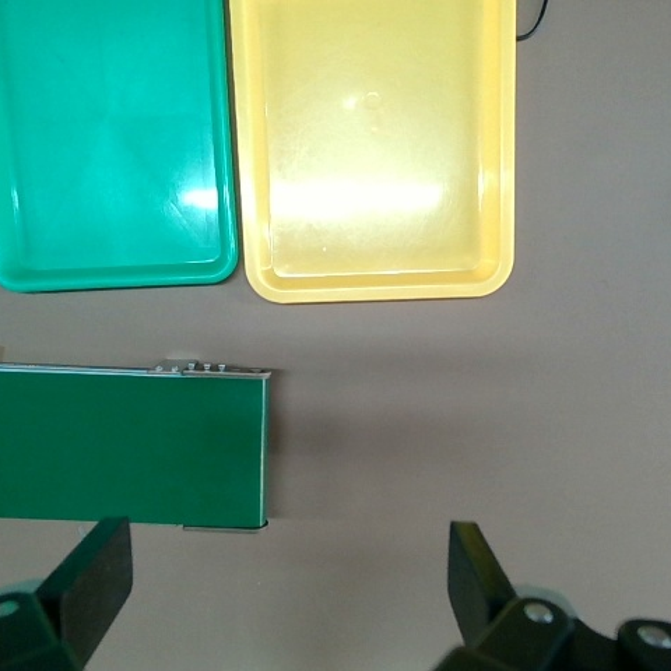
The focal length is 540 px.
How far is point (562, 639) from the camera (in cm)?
9.7
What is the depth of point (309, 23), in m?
0.53
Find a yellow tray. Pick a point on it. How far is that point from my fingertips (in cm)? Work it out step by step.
Where the fingertips would meet: at (295, 534), depth ≈ 16.4 cm
Yellow tray: at (375, 104), depth ≈ 53.7 cm
Forward = object depth − fingertip depth = 53.7 − 16.4 = 37.3 cm
Right of the fingertips ≈ 5.5 cm
Down from the fingertips ≈ -29.2 cm
Straight-line distance = √(forward² + right² + down²) = √(37.3² + 5.5² + (-29.2)²) = 47.7 cm
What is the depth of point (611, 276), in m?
0.56
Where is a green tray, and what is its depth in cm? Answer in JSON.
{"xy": [98, 105], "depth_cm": 54.0}
